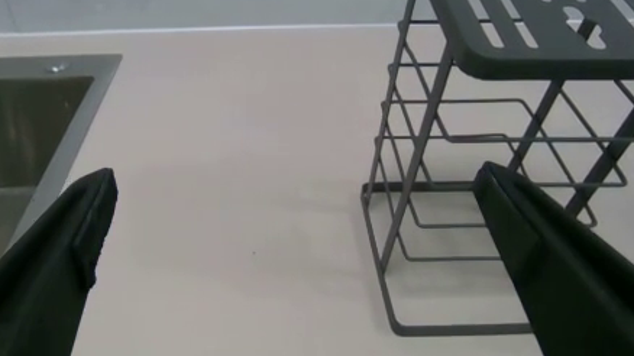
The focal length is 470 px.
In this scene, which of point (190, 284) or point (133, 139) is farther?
point (133, 139)

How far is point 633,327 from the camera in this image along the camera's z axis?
8.1 cm

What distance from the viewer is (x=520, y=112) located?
544 mm

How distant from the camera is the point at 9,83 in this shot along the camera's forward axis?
1.825 feet

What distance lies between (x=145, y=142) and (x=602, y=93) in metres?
0.53

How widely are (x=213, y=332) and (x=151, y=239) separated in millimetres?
103

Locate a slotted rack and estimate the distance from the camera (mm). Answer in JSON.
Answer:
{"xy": [556, 31], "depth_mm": 216}

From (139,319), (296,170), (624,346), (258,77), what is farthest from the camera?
(258,77)

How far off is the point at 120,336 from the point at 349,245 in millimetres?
184

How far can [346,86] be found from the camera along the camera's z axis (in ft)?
1.89

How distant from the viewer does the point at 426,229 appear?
390 mm

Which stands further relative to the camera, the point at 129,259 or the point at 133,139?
the point at 133,139

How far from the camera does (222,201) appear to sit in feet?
1.32

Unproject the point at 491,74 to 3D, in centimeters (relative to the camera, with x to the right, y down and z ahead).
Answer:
(6.9, -4.1, 19.9)

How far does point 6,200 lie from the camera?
2.010ft

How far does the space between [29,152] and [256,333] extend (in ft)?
1.58

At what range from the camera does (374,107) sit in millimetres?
541

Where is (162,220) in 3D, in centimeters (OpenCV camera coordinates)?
(-13.1, 3.6, 38.2)
